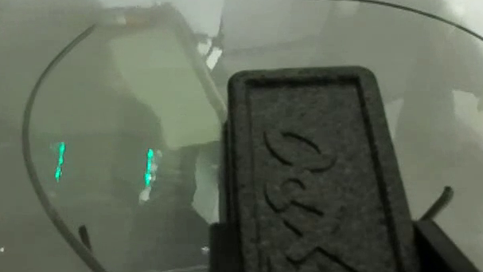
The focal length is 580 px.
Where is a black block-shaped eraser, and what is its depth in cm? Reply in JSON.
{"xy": [313, 206], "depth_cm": 15.8}
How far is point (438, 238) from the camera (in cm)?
15.2
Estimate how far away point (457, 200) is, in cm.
22.7
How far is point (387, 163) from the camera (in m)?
0.164
